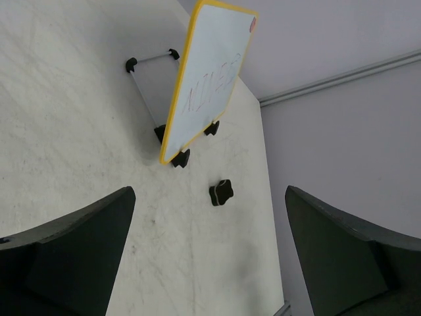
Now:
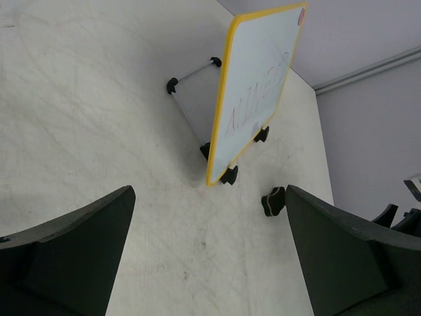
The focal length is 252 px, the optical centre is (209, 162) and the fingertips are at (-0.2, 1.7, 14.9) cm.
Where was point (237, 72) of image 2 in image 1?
[197, 51]
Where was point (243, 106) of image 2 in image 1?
[199, 91]
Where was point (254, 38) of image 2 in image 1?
[214, 25]
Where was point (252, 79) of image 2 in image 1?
[209, 67]
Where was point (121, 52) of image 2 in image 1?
[82, 20]
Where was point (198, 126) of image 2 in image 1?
[154, 108]
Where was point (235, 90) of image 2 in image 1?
[194, 70]
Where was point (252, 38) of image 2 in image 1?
[213, 24]
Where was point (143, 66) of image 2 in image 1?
[103, 39]
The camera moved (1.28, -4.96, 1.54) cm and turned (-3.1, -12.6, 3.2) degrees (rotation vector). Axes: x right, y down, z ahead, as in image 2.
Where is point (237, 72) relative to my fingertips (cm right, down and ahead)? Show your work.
In image 1: (197, 51)
Lens distortion: small
Corrected for the turn = (197, 51) rotated by (3.1, 12.6, -3.2) degrees = (246, 32)
Disparity in y = 32 - 72 = -40 px
Pixels from centre = 32 - 162 = -130 px
Depth = (focal length * move down - pixels from centre * move ahead) / disparity = (252 * (-4.96) - (-130) * 1.54) / (-40) = (-1249.92 - (-200.2)) / (-40) = -1049.72 / (-40) = 26.2 cm
Right of the camera = (x - centre x) * depth / focal length = (237 - 209) * 26.2 / 252 = 2.9 cm
Down from the camera = (y - centre y) * depth / focal length = (72 - 162) * 26.2 / 252 = -9.4 cm
From the fingertips = (right, down, depth) - fingertips = (2.9, -9.4, 26.2) - (-0.2, 1.7, 14.9) = (3.1, -11.1, 11.3) cm
Between the fingers? no
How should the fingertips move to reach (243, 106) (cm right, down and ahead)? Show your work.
In image 1: (199, 91)
Lens distortion: small
Corrected for the turn = (199, 91) rotated by (3.1, 12.6, -3.2) degrees = (251, 74)
Disparity in y = 74 - 106 = -32 px
Pixels from centre = 74 - 162 = -88 px
Depth = (focal length * move down - pixels from centre * move ahead) / disparity = (252 * (-4.96) - (-88) * 1.54) / (-32) = (-1249.92 - (-135.52)) / (-32) = -1114.4 / (-32) = 34.8 cm
Right of the camera = (x - centre x) * depth / focal length = (243 - 209) * 34.8 / 252 = 4.7 cm
Down from the camera = (y - centre y) * depth / focal length = (106 - 162) * 34.8 / 252 = -7.7 cm
From the fingertips = (right, down, depth) - fingertips = (4.7, -7.7, 34.8) - (-0.2, 1.7, 14.9) = (4.9, -9.4, 19.9) cm
Between the fingers? no
